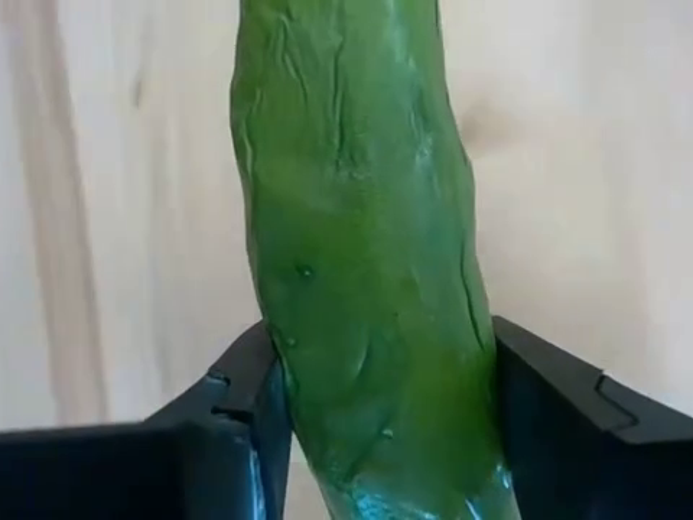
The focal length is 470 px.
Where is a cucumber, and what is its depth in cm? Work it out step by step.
Location: (368, 247)
Opposite edges: (253, 277), (474, 247)
Apparent size = sqrt((474 - 253)**2 + (277 - 247)**2) = 223 px
Real size ~ 4.1 cm
Depth = focal length * real size / apparent size = 470 * 4.1 / 223 = 8.6 cm
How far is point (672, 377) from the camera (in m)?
0.139
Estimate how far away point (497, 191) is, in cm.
15.1
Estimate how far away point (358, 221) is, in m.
0.081
